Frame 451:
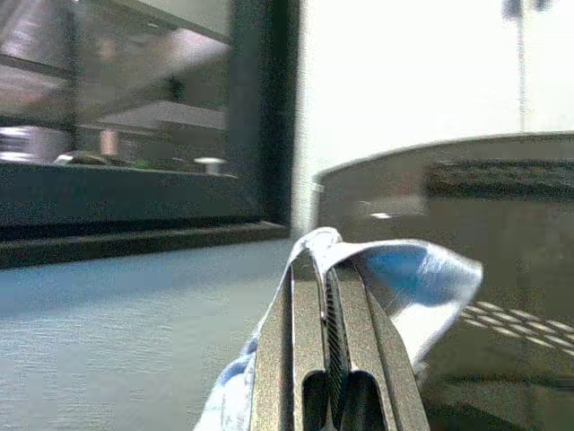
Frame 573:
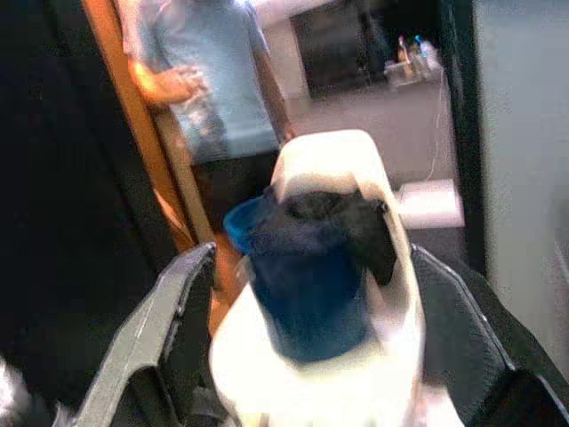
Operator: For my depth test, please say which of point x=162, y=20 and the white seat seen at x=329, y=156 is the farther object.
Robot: Point x=162, y=20.
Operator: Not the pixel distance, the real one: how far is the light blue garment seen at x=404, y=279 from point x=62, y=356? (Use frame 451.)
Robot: 414 millimeters.
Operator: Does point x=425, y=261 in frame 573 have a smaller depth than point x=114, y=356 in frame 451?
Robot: Yes.
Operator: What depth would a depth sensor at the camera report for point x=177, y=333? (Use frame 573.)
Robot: 76 millimeters.
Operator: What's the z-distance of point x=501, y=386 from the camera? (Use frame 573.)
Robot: 71 millimeters.
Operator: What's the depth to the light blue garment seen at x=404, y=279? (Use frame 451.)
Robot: 90 millimeters.
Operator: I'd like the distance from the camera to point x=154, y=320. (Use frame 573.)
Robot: 76 millimeters.
